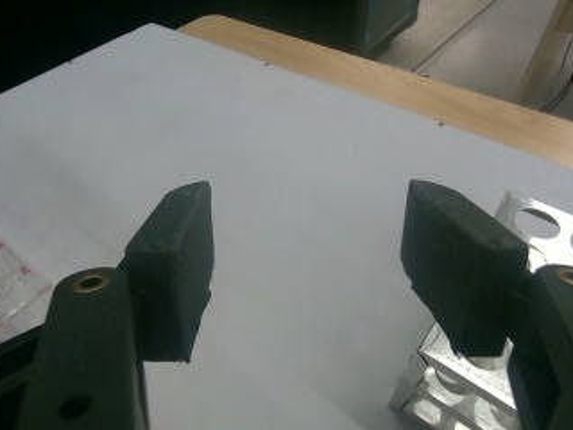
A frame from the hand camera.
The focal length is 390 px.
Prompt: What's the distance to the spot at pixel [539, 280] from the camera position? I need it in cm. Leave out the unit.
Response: 6.9

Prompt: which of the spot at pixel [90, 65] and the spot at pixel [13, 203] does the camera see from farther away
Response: spot at pixel [90, 65]

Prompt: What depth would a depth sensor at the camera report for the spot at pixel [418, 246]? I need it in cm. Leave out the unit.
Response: 9.6

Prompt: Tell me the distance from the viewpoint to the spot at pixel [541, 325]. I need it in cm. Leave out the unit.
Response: 6.6

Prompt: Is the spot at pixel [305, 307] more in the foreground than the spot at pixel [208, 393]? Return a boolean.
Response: false

